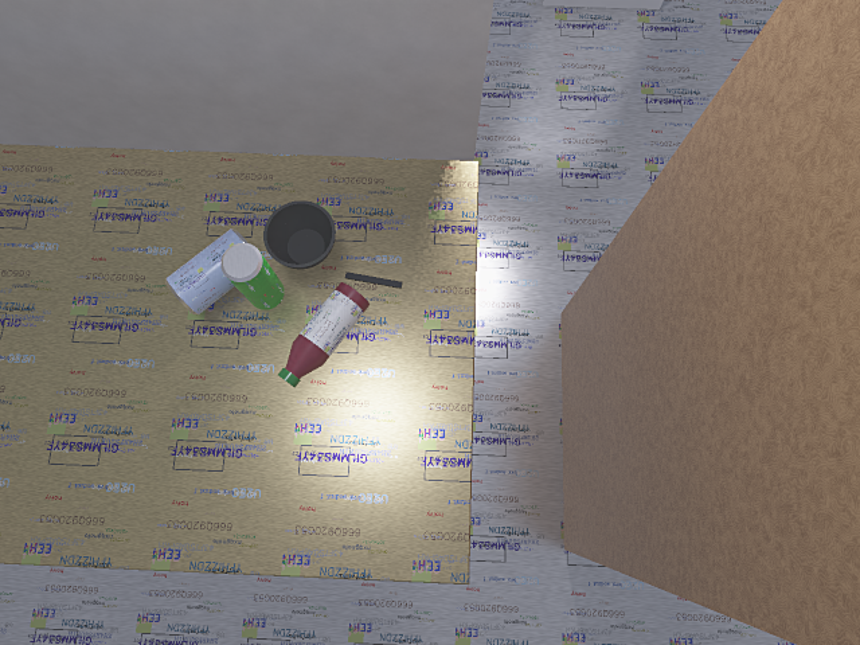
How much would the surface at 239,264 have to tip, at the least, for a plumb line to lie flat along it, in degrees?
90 deg
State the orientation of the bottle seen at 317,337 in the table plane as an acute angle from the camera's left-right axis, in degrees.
54 deg
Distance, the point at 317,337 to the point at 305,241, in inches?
6.6 inches
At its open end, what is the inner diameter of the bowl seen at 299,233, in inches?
3.6 inches
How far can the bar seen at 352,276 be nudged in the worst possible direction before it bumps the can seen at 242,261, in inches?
3.5 inches
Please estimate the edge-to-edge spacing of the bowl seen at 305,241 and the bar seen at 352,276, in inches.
1.4 inches
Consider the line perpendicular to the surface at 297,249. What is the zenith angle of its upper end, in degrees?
0 deg
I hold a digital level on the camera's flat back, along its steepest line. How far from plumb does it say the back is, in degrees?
75 deg
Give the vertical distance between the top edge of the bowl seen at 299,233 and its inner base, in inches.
1.9 inches
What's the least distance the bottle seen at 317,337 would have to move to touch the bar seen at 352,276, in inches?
0.8 inches
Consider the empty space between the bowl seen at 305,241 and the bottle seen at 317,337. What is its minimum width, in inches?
1.6 inches
